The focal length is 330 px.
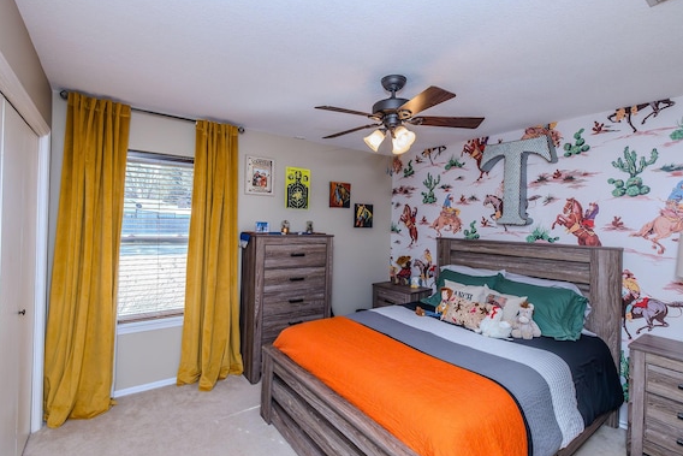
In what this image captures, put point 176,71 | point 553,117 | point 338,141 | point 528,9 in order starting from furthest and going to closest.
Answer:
point 338,141 → point 553,117 → point 176,71 → point 528,9

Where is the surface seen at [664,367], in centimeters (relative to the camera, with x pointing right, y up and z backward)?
(201, -87, -220)

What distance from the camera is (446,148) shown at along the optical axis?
3921mm

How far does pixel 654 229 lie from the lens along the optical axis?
8.41 feet

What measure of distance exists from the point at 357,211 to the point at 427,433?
298 cm

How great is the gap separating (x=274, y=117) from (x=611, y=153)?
278 cm

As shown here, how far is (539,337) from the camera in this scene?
2.50 meters

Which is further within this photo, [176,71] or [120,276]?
[120,276]

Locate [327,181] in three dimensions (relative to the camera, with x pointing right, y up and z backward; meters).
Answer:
(-0.17, 0.56, -3.95)

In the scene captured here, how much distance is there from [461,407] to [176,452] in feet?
5.97

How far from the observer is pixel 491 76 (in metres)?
2.13

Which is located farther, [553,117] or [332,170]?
[332,170]

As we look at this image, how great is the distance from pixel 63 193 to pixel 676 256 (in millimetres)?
4422

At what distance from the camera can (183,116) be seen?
2.94m

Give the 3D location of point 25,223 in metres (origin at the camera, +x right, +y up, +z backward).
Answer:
(-1.93, 0.03, -1.95)

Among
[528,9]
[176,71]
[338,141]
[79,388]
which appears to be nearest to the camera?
[528,9]

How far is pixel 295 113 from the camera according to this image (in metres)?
2.85

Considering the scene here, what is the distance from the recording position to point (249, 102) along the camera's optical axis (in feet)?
8.54

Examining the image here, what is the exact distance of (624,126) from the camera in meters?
2.69

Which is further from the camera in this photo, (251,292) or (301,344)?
(251,292)

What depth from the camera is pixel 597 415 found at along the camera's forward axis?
2246 mm

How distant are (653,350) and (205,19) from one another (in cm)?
323

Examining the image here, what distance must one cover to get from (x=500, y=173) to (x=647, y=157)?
1.09 meters
